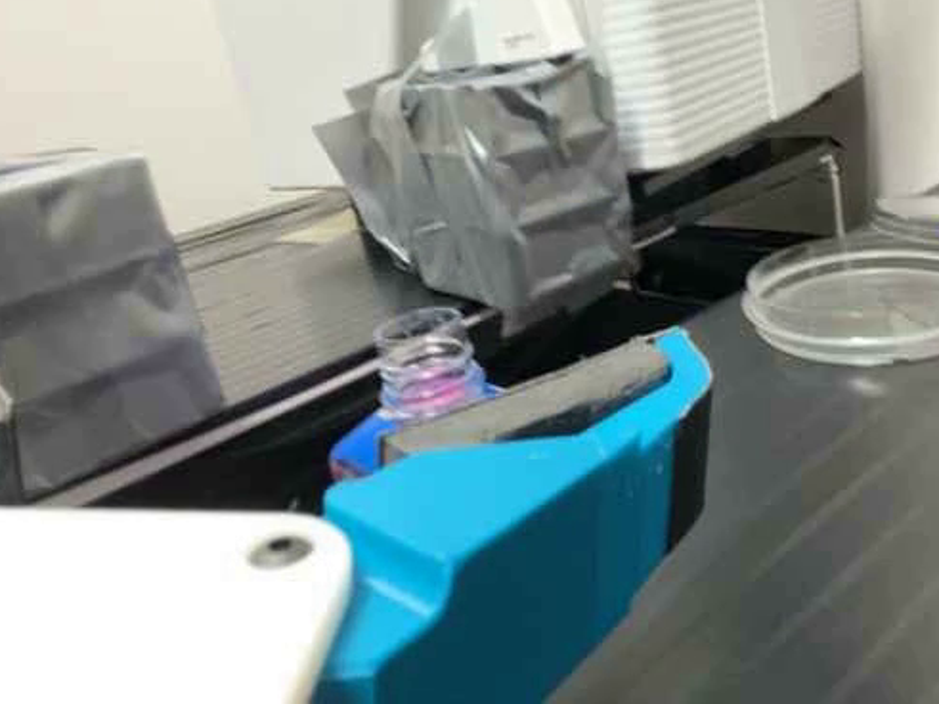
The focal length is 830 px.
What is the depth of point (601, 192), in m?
0.450
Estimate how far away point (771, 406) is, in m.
0.281
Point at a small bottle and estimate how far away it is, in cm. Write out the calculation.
Pixel: (431, 377)
Endpoints: (381, 372), (473, 353)
Apparent span = √((473 − 381)² + (372 − 353)²) = 94 px
Real span ≈ 3.6 cm
Depth = focal length × real span / apparent span = 830 × 3.6 / 94 = 31.8 cm
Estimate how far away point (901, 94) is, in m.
0.717
